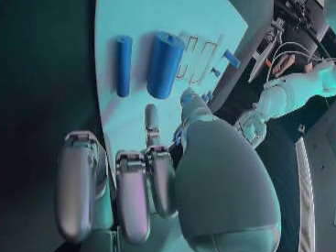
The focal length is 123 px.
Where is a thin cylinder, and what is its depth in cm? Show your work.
Pixel: (124, 64)
Endpoints: (124, 36), (124, 96)
Apparent size = 96 − 36 = 60 px
Real size ≈ 4.9 cm
Distance from the camera = focal length × real size ÷ apparent size = 123 × 4.9 ÷ 60 = 10.0 cm
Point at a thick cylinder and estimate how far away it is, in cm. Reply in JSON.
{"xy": [165, 62], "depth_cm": 11.9}
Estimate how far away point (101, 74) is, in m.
0.099
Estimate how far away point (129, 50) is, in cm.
9.2
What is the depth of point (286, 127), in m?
2.094
